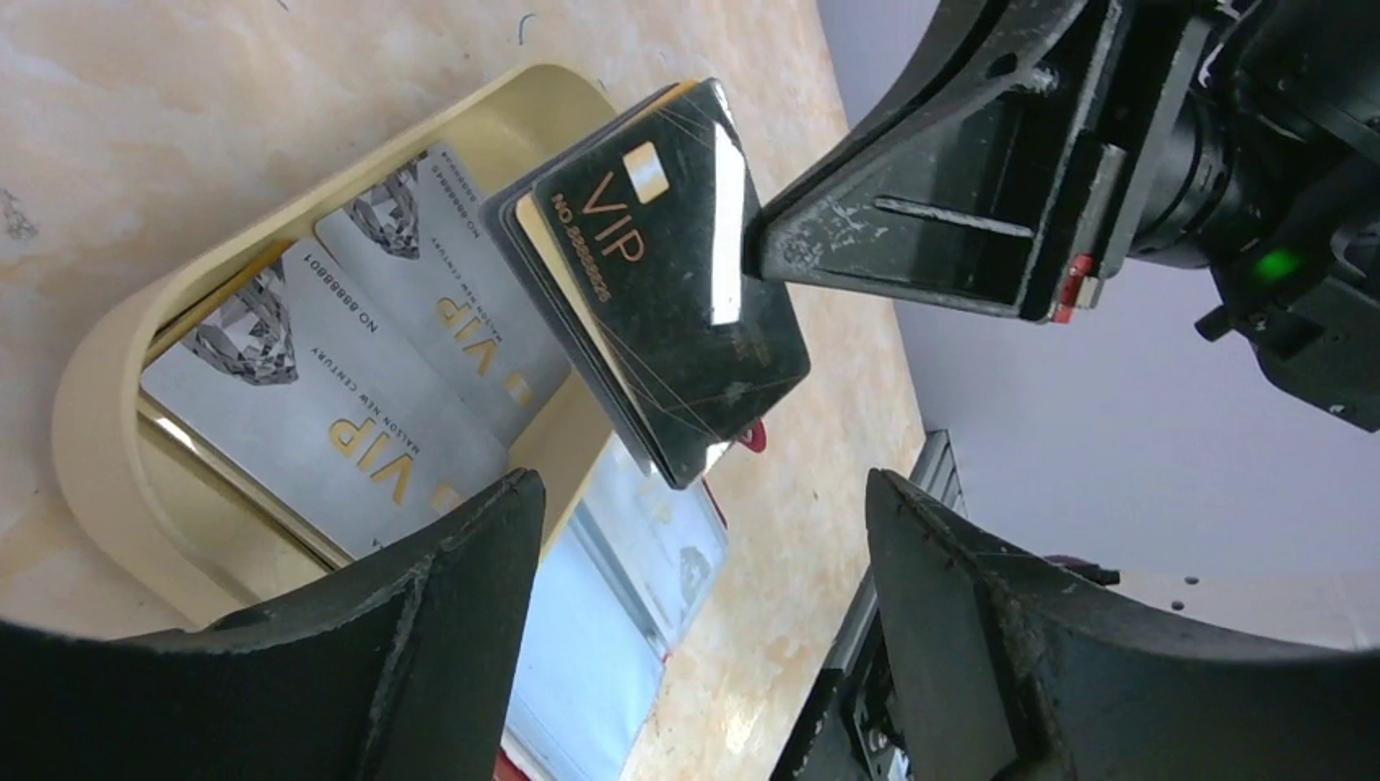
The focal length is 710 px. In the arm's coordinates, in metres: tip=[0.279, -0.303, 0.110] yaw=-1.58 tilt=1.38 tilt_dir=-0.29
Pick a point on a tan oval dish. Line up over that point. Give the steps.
Tan oval dish: pixel (160, 511)
Where the gripper would land: (416, 527)
Error right in the picture ≈ -0.077 m
Error up in the picture ≈ -0.013 m (measured in the arm's xy plane; from this camera angle, the point appears above the landing spot)
Picture right, in the arm's axes = (cos(yaw), sin(yaw)) = (cos(-1.58), sin(-1.58)) = (-0.009, -1.000)
Picture up, in the arm's axes = (-sin(yaw), cos(yaw)) = (1.000, -0.009)
Move = error right * picture right + error up * picture up = -0.077 * (-0.009, -1.000) + (-0.013) * (1.000, -0.009) = (-0.012, 0.077) m
Goal = tip + move = (0.279, -0.303) + (-0.012, 0.077) = (0.267, -0.226) m
Length of the move = sqrt((-0.012)^2 + 0.077^2) = 0.078 m
Lined up before moving (within 0.02 m)? 0.078 >= 0.02, so no
